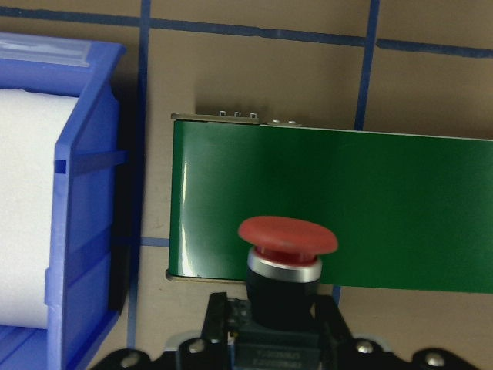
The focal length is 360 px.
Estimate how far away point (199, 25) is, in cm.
36.9
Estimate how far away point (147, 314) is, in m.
0.42
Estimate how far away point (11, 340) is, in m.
0.35
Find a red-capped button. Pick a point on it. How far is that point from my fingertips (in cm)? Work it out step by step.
Where the fingertips would meet: pixel (276, 314), depth ≈ 16.0 cm
Red-capped button: pixel (288, 240), depth ≈ 16.2 cm
Forward = object depth − fingertip depth = 16.2 − 16.0 = 0.2 cm
Right of the fingertips ≈ 0.6 cm
Down from the fingertips ≈ -3.3 cm
Distance = √(forward² + right² + down²) = √(0.2² + 0.6² + (-3.3)²) = 3.4 cm
